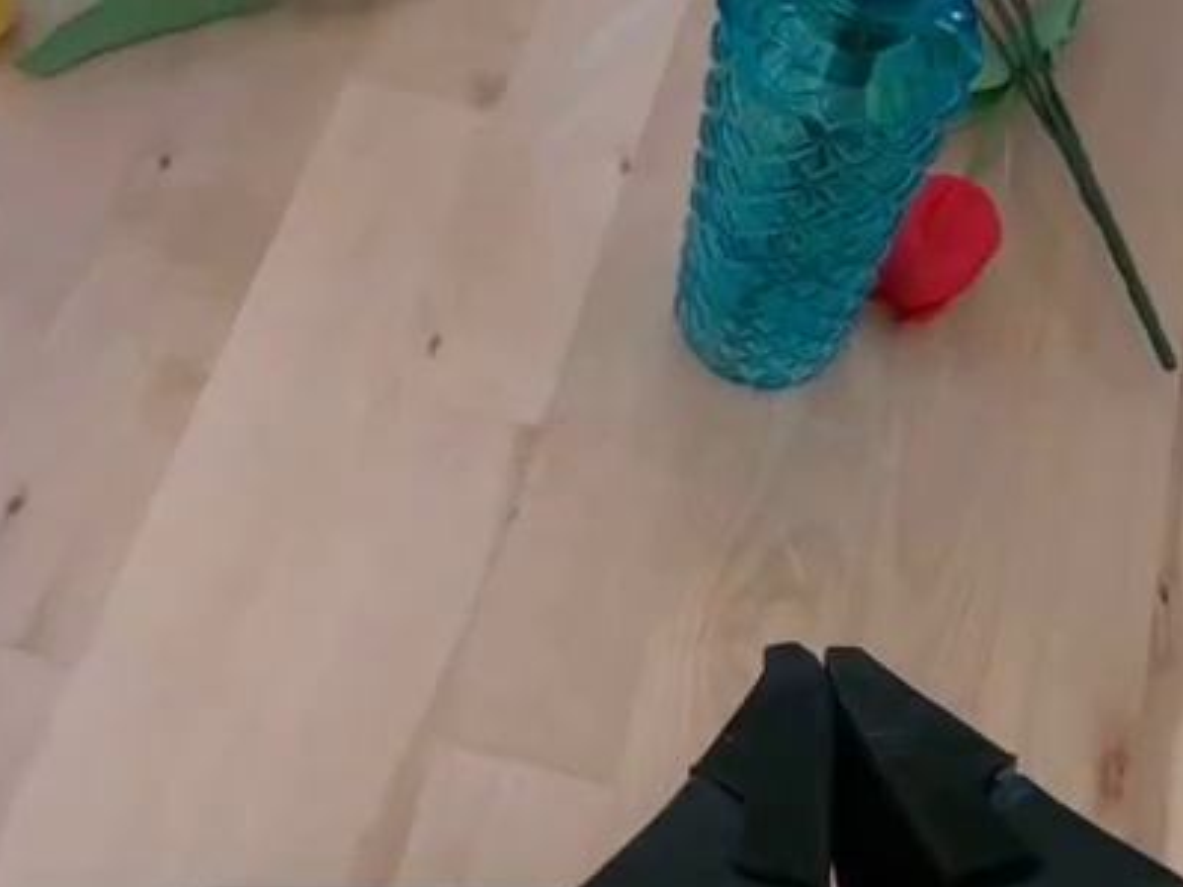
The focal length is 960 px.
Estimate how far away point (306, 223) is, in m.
0.289
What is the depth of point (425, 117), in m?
0.304
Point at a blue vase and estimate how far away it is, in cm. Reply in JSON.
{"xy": [807, 176], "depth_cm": 19.8}
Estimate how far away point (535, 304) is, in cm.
29.0
